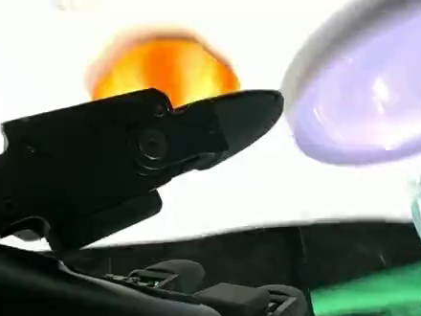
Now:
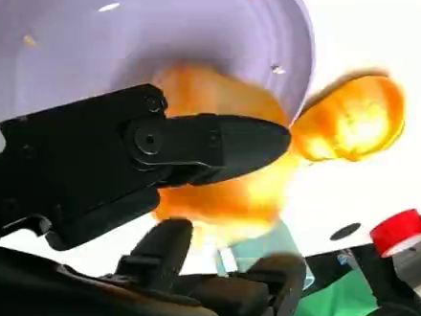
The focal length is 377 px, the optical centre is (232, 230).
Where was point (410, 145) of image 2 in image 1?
out of view
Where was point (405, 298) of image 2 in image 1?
out of view
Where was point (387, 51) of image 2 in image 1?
out of view
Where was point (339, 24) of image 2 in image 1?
out of view
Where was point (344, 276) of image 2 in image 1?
out of view
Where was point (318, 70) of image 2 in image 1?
out of view
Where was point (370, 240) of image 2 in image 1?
out of view
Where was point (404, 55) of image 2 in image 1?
out of view
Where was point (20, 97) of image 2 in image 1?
[320, 93]
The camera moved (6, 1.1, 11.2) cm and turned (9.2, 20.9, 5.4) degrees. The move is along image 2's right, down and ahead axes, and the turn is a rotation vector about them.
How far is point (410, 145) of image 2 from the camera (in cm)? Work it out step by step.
In image 1: out of view, so can't triangulate
Estimated depth ≈ 43.6 cm
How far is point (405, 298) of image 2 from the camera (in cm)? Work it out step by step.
In image 1: out of view, so can't triangulate
Estimated depth ≈ 136.6 cm
